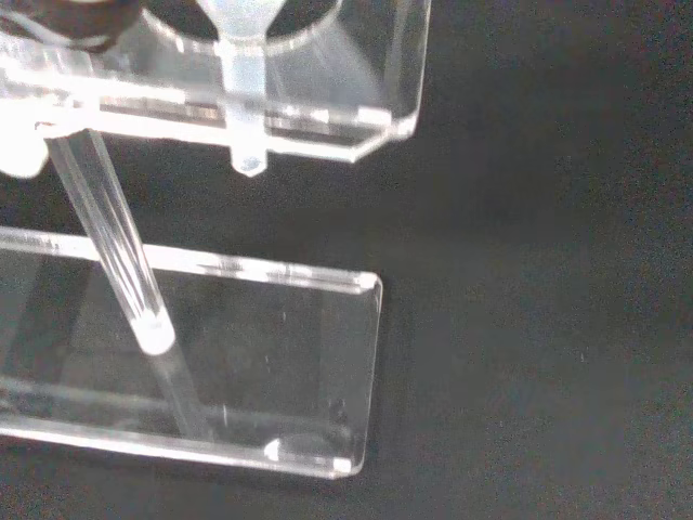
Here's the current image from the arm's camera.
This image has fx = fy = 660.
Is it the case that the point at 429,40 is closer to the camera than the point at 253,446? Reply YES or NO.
NO
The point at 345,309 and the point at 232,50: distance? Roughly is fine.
8 inches
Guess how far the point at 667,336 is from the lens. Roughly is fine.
13 inches
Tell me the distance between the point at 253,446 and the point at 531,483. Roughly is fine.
5 inches
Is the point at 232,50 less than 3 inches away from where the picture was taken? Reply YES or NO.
NO
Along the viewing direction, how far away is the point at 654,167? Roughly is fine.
15 inches
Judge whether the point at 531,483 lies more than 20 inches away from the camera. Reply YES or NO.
NO
